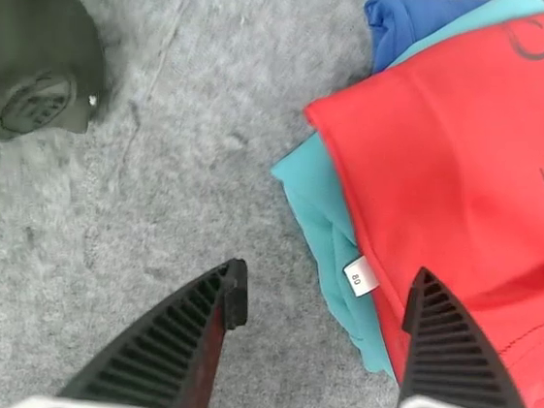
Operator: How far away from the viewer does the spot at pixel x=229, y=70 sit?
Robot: ~224 millimetres.
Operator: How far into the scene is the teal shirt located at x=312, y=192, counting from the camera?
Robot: ~215 millimetres.
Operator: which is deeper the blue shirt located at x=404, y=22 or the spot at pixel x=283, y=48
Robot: The spot at pixel x=283, y=48.
